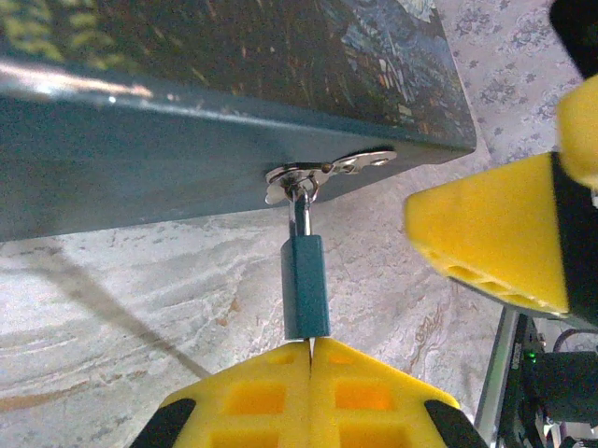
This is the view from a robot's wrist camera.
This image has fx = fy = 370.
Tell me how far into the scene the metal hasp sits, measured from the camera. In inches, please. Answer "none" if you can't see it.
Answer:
approximately 3.9 inches
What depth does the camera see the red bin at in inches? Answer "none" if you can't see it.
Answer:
none
